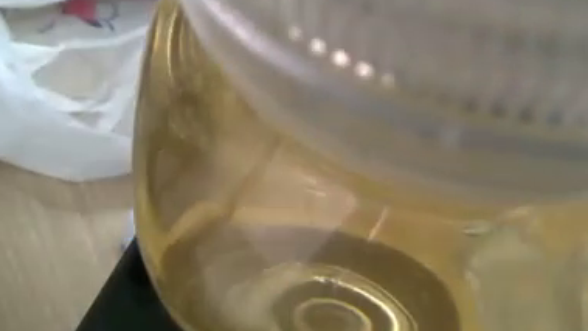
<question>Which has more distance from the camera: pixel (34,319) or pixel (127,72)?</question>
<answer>Pixel (127,72) is further.</answer>
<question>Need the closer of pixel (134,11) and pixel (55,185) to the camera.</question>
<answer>Pixel (55,185) is closer.</answer>
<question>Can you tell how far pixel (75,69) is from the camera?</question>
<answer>Depth: 0.433 metres.</answer>
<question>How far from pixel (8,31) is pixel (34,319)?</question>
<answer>Around 0.232 metres.</answer>
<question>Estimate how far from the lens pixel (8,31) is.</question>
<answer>Pixel (8,31) sits about 0.422 metres away.</answer>
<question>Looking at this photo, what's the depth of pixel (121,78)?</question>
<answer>It's 0.441 metres away.</answer>
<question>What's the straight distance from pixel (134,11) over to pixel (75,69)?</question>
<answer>Best guess: 0.082 metres.</answer>
